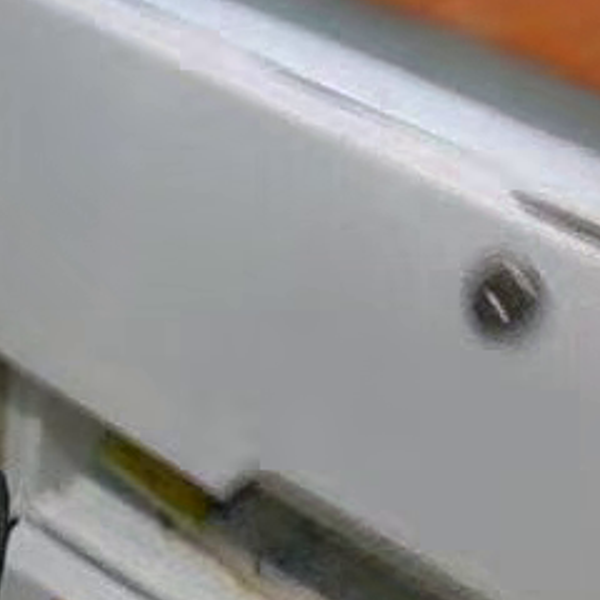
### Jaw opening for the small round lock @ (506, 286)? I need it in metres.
About 0.017 metres across.

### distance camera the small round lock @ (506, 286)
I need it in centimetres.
26.0 centimetres, roughly.

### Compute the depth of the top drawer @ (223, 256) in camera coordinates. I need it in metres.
That's 0.302 metres.

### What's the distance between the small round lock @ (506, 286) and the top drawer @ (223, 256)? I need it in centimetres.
It's about 8.7 centimetres.

